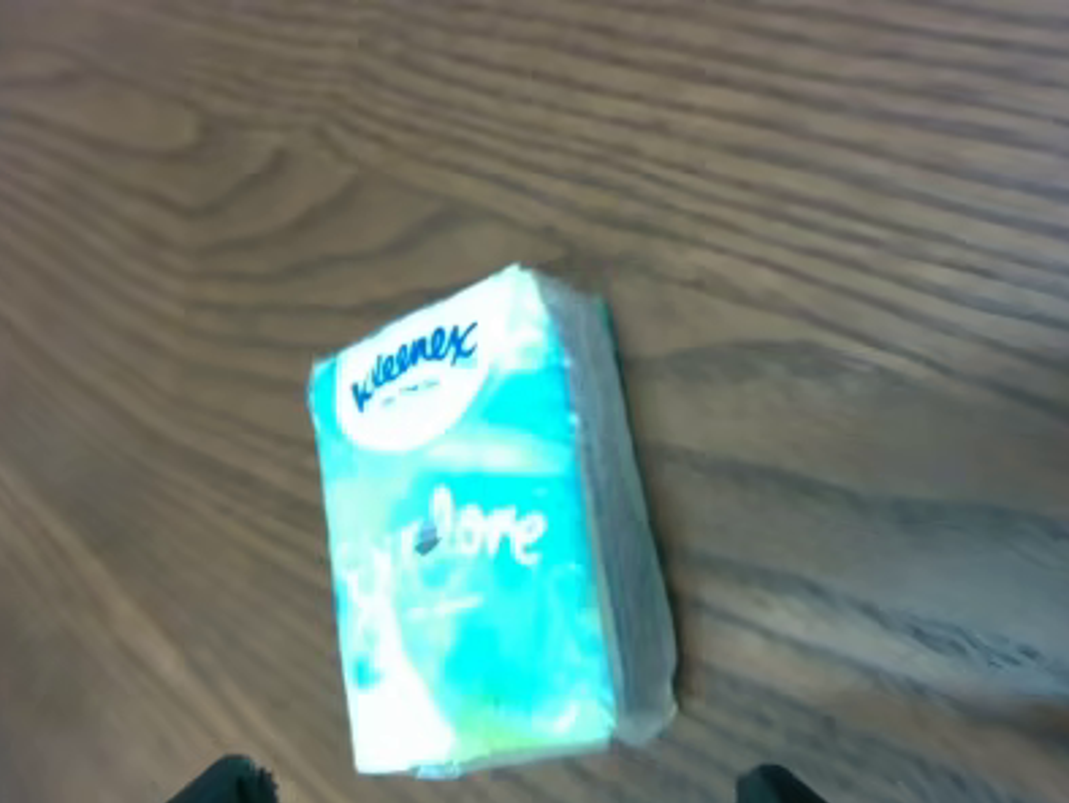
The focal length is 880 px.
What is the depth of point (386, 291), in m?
0.189
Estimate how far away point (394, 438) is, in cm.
14.6
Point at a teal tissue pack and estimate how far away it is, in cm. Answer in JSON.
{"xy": [497, 581], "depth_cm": 13.1}
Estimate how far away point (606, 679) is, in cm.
12.3
